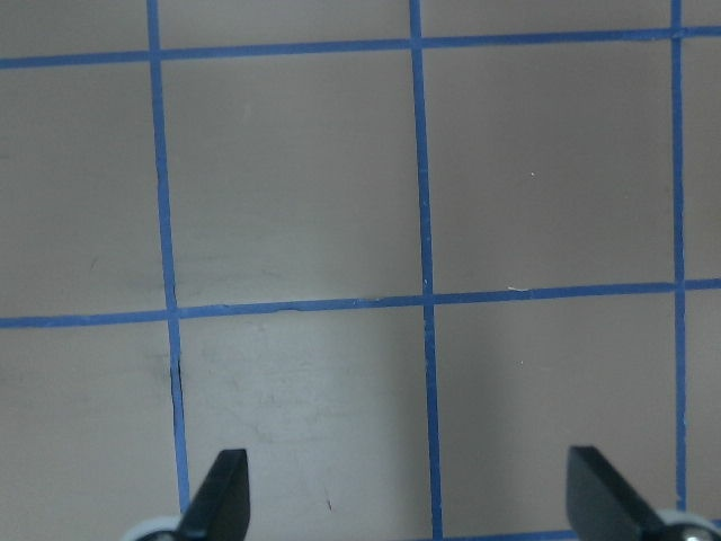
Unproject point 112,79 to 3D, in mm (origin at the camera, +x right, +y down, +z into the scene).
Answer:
(-234, -175, 480)

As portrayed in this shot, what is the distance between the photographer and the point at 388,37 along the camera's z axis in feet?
1.58

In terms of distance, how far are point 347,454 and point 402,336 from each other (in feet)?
0.41

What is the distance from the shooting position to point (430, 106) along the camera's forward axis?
48.7 cm

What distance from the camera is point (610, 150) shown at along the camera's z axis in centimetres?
49.2

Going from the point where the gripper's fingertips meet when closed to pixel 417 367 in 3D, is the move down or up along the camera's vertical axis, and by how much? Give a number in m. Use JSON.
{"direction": "down", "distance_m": 0.035}

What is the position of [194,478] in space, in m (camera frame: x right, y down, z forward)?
(-0.164, 0.200, 0.499)

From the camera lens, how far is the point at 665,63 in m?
0.49

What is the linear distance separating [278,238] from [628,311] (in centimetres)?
34.1

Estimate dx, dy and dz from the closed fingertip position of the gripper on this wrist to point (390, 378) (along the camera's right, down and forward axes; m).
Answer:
(0.012, 0.045, 0.338)

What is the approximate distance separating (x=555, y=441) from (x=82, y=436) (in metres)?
0.45

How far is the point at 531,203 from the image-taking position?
493mm

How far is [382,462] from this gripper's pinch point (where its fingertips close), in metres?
0.36

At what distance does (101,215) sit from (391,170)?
273mm

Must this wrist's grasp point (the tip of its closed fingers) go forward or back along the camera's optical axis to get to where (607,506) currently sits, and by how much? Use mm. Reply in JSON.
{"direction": "back", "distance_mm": 39}

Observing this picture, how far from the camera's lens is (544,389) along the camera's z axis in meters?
0.50

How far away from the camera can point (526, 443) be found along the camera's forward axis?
0.50m

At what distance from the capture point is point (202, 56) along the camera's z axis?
480mm

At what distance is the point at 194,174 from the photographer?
1.593 ft

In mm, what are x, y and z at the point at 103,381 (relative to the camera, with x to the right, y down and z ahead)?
(-248, 106, 493)

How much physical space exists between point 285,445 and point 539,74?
0.42 meters

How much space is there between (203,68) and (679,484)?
1.991ft
